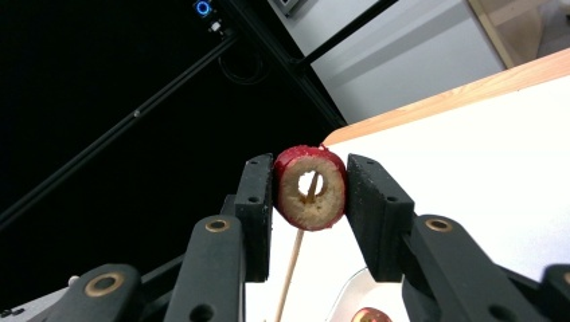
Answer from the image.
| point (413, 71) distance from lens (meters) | 1.538 |
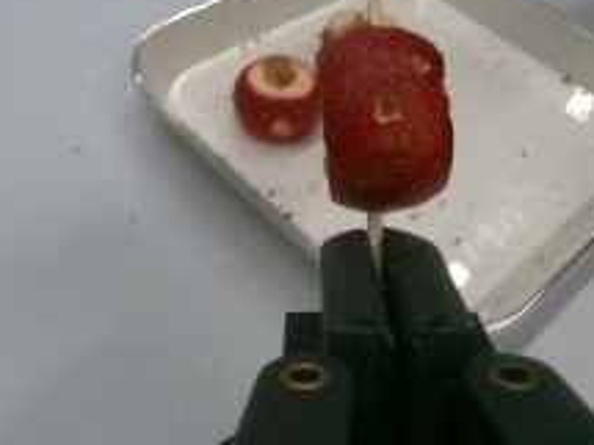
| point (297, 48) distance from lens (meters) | 0.232 |
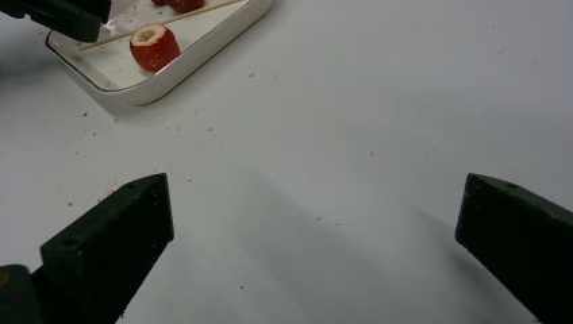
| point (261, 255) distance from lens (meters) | 0.117 |
